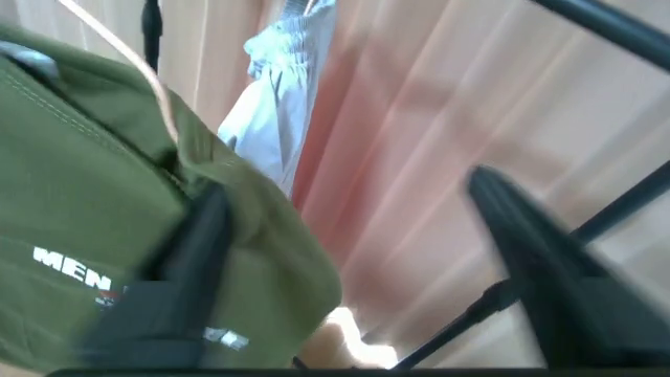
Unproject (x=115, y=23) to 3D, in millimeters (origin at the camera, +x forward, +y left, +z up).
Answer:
(777, 497, 378)

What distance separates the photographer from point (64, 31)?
2.915 feet

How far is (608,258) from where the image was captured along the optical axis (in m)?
0.622

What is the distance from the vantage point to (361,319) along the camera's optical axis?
1172mm

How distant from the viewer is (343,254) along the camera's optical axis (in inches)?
39.83

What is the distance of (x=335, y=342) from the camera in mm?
1096

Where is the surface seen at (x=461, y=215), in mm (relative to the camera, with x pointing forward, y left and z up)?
(721, -273, -58)

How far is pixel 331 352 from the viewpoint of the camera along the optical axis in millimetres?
1076

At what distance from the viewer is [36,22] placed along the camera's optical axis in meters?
0.915

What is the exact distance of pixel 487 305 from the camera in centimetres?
46.2

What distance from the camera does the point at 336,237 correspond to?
0.981m
